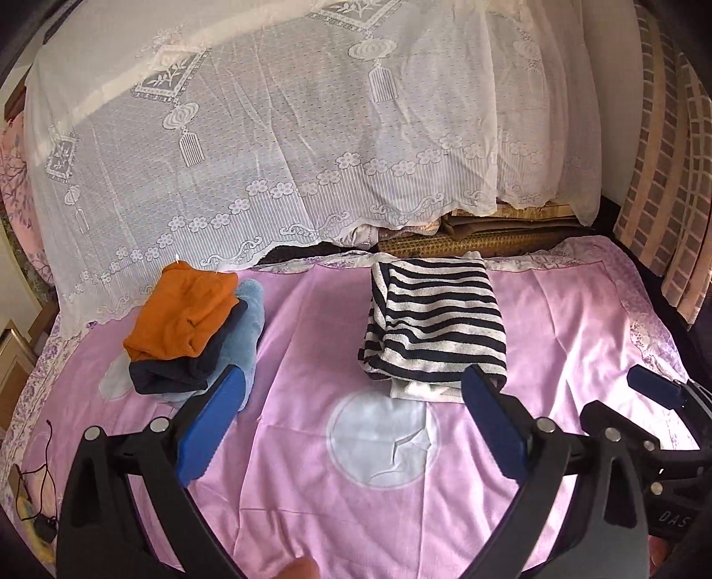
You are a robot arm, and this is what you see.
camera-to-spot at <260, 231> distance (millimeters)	625
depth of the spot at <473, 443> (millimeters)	304
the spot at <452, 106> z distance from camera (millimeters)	448
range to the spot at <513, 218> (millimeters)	615
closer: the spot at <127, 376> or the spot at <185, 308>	spot at <185, 308>
